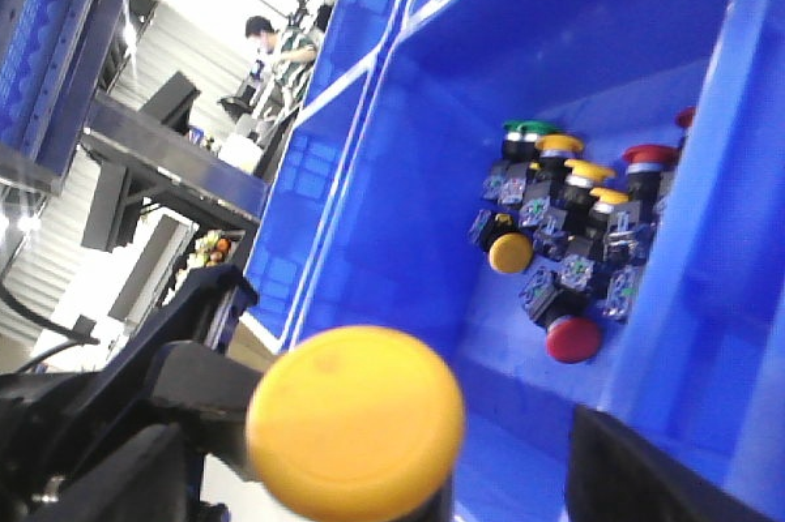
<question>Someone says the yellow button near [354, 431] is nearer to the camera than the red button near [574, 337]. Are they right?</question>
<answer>yes</answer>
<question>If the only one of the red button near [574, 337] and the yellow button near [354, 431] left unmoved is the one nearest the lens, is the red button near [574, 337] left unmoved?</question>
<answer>no</answer>
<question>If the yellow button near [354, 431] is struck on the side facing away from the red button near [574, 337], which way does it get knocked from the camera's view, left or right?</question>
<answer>right</answer>
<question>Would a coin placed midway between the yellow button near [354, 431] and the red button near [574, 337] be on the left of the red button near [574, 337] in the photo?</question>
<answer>yes</answer>
